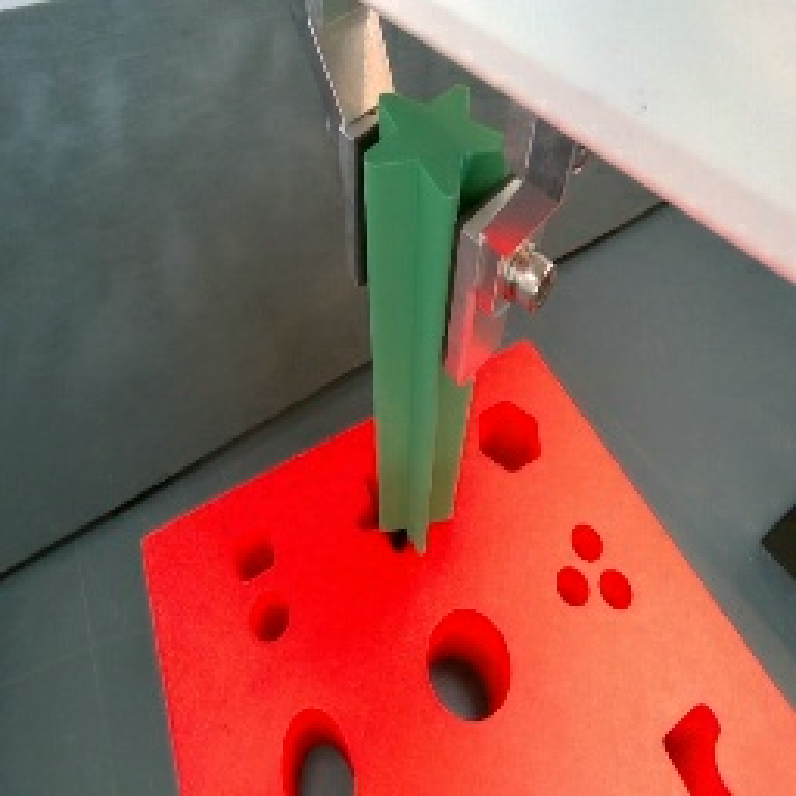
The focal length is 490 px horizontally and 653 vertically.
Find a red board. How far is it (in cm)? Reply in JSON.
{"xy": [287, 623], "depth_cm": 22.9}
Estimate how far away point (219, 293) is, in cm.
30.4
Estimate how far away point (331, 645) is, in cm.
20.9
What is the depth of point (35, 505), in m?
0.27
